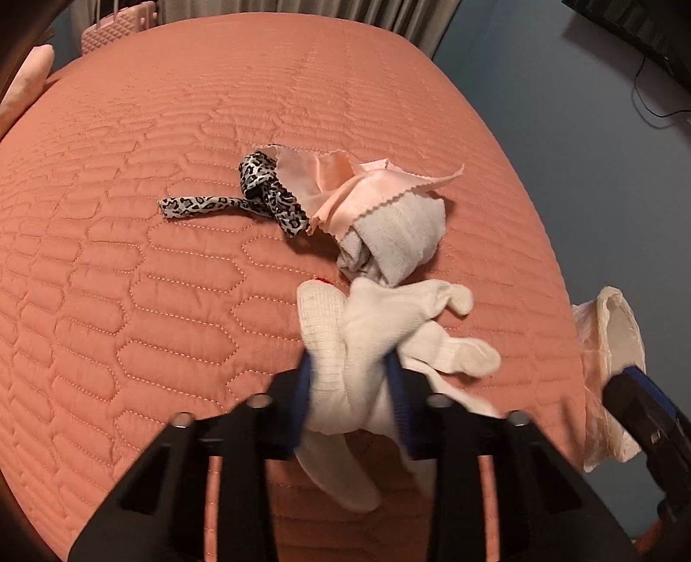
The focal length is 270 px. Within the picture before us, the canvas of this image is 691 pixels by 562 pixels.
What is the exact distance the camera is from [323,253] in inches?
5.45

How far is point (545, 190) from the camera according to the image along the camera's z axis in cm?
67.2

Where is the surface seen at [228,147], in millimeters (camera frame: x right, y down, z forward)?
(-86, -97, 157)

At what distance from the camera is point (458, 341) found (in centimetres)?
12.6

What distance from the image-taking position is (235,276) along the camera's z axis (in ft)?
0.393

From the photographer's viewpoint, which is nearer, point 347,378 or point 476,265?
point 347,378

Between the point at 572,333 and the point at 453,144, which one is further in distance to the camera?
the point at 453,144

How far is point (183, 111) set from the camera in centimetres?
16.8

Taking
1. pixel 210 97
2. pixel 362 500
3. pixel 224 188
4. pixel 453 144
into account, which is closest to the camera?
pixel 362 500

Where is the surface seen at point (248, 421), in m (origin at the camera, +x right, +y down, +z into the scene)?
(-0.029, 0.040, 0.065)

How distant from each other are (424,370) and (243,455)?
0.086 m

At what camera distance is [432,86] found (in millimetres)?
337

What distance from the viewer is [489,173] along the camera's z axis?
0.235 meters

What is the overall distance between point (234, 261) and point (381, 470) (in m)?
0.122

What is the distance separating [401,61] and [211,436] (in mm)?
596

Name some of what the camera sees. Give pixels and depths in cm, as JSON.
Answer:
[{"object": "salmon quilted bed", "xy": [130, 259], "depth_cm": 10.6}, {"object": "grey sock", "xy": [397, 242], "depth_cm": 11.2}, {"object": "white glove", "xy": [366, 342], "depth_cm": 9.9}, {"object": "leopard-print strip", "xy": [259, 194], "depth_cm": 12.3}, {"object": "peach satin scrap", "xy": [345, 182], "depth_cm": 11.9}]

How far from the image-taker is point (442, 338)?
0.412 ft

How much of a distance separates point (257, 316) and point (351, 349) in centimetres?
4.7
